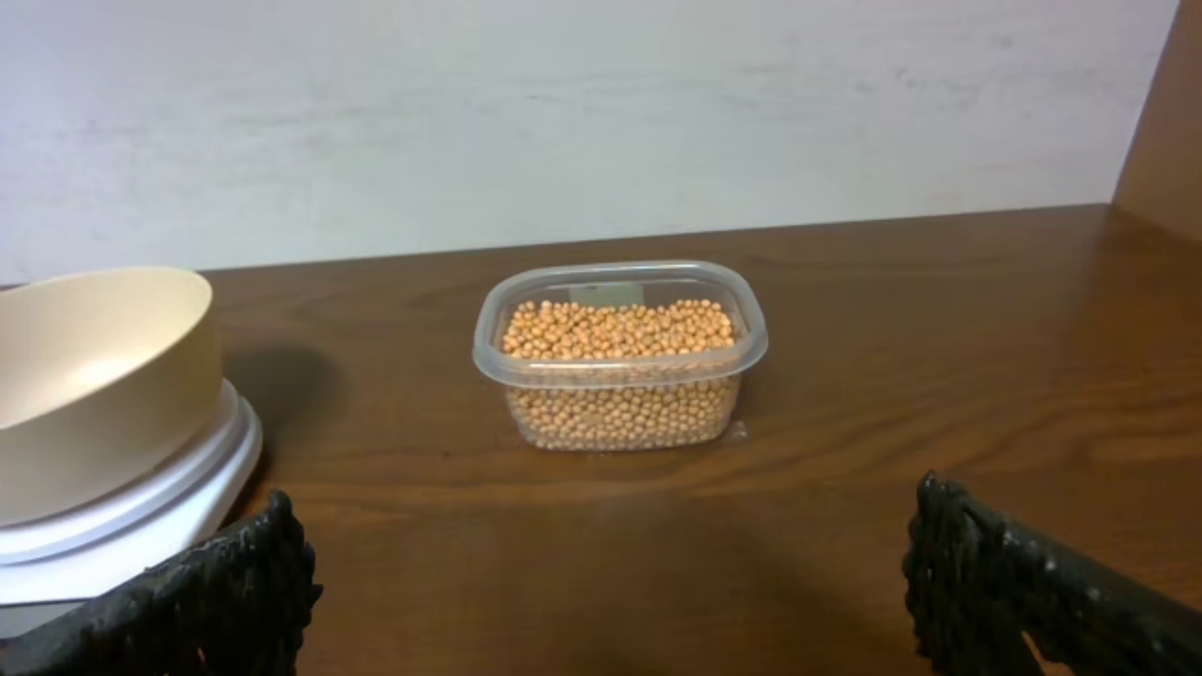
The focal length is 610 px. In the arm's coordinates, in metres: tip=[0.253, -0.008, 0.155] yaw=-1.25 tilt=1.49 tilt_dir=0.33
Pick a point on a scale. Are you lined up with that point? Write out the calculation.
Scale: at (72, 553)
Where the gripper would land if lowered vertically: below the image
Error right in the image ≈ -0.256 m
Error up in the image ≈ 0.128 m
Image right, in the arm's axes = (cos(yaw), sin(yaw)) = (cos(-1.25), sin(-1.25)) = (0.315, -0.949)
Image up, in the arm's axes = (-sin(yaw), cos(yaw)) = (0.949, 0.315)
Move = error right × image right + error up × image up = -0.256 × (0.315, -0.949) + 0.128 × (0.949, 0.315) = (0.041, 0.283) m
Goal = tip + move = (0.253, -0.008) + (0.041, 0.283) = (0.294, 0.275) m
Distance to move = √(0.041² + 0.283²) = 0.286 m
Lined up (within 0.02 m)? 0.286 ≥ 0.02, so no
